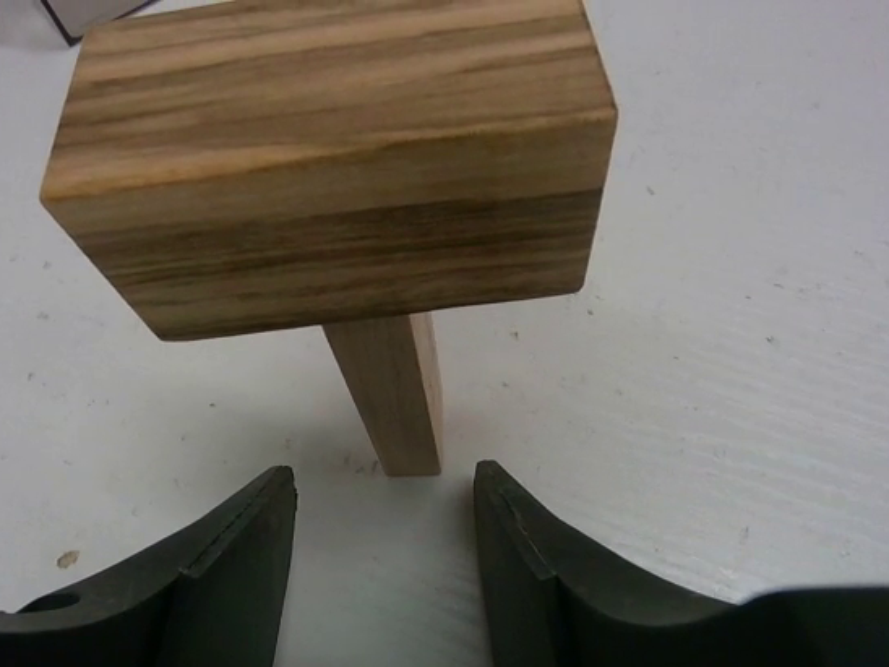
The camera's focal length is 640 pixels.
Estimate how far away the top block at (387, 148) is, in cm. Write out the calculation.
True span ≈ 5.8 cm
Edges: (43, 191), (615, 121)
Apparent span = √((615 - 43)² + (191 - 121)²) = 576 px
Distance from the camera = focal length · true span / apparent span = 640 · 5.8 / 576 = 6.4 cm
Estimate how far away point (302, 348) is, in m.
0.17
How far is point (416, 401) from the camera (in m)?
0.12
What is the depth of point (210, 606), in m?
0.09
